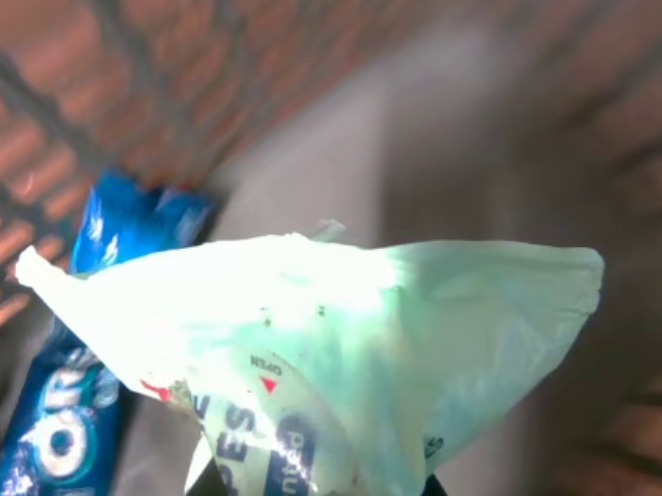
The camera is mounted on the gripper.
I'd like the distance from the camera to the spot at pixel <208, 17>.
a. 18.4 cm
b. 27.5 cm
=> a
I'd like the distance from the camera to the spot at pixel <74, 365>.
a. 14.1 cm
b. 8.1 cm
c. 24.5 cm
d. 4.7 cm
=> c
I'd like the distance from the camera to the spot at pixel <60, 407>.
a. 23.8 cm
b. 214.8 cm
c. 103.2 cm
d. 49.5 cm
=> a
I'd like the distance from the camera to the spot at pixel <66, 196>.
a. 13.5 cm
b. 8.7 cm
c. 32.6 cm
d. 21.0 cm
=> d
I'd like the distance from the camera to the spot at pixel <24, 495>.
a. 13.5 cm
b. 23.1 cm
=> b
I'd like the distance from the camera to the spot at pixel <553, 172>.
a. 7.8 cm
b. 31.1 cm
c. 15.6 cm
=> b
